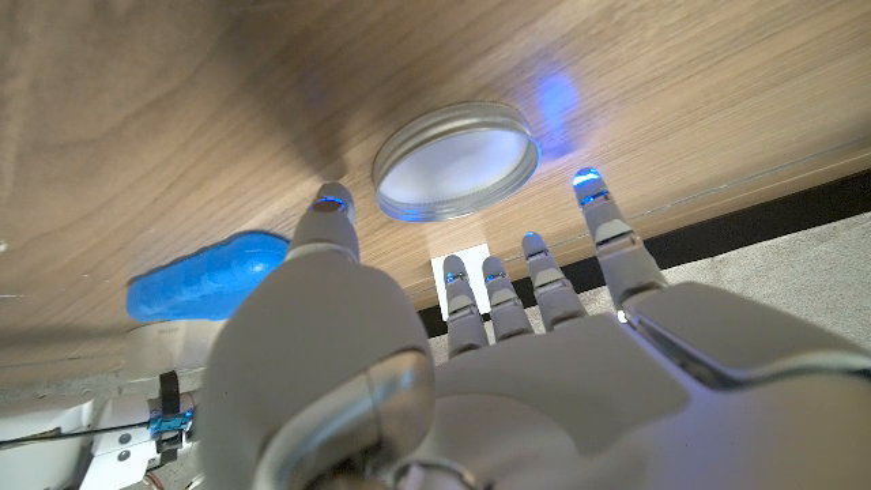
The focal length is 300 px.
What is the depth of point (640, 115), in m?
0.161
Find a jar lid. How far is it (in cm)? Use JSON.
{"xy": [456, 161], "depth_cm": 15.1}
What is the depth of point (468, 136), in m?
0.134
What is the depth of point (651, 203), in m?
0.336
